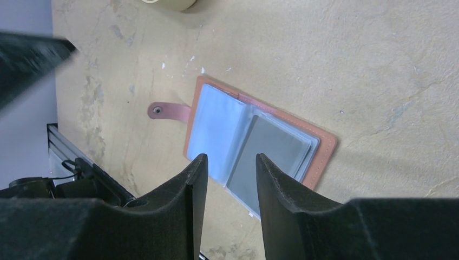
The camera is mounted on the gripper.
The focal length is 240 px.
The gripper's remaining advance to be level with the grey card is 0.046 metres.
To be in line with the grey card, the fingertips should slide 0.033 metres to the right.
